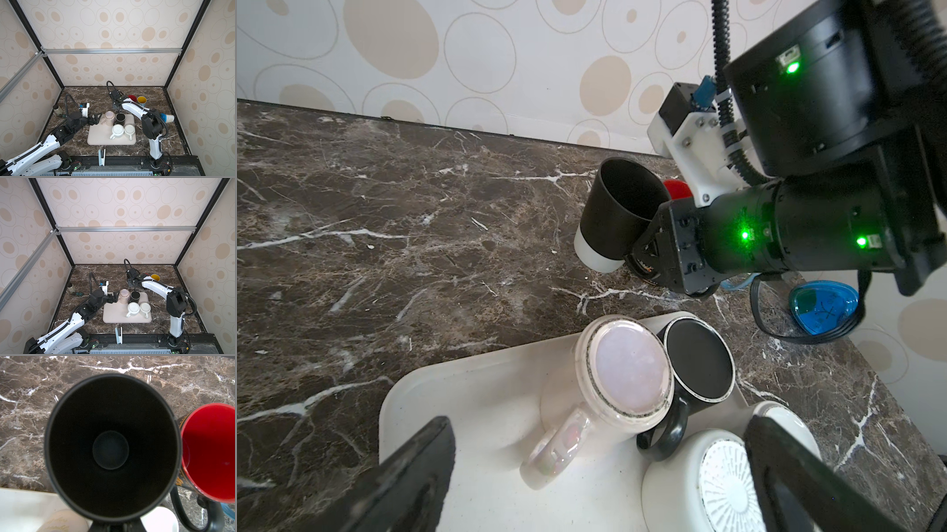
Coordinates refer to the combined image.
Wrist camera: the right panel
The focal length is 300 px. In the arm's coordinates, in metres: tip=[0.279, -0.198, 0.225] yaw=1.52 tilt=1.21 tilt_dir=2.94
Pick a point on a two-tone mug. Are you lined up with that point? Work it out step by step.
Two-tone mug: pixel (614, 207)
Spot straight below the gripper: (504, 504)
Offset right in the image ≈ 0.044 m
Offset up in the image ≈ 0.209 m
Image right, in the arm's axes = (cos(yaw), sin(yaw)) = (cos(1.52), sin(1.52)) = (0.051, 0.999)
Image up, in the arm's axes = (-sin(yaw), cos(yaw)) = (-0.999, 0.051)
Move = offset right × image right + offset up × image up = 0.044 × (0.051, 0.999) + 0.209 × (-0.999, 0.051) = (-0.207, 0.055) m
Goal = tip + move = (0.279, -0.198) + (-0.207, 0.055) = (0.072, -0.143) m
Length of the move = √((-0.207)² + 0.055²) = 0.214 m
Lined up (within 0.02 m)? 0.214 ≥ 0.02, so no
